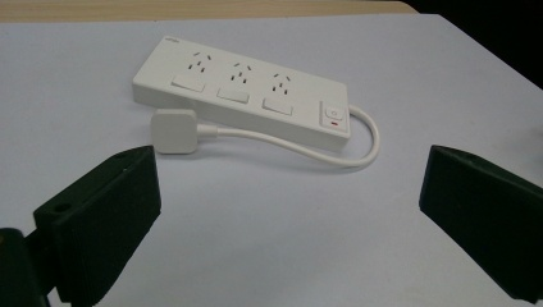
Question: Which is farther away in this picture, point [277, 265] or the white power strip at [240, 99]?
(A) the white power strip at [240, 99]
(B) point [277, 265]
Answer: A

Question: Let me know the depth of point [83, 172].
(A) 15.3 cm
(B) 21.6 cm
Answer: B

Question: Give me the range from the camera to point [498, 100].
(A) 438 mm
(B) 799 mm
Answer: A

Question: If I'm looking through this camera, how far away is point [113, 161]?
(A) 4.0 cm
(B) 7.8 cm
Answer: B

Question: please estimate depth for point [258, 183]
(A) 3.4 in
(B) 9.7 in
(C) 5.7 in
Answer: B

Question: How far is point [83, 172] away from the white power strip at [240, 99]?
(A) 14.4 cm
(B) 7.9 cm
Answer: A

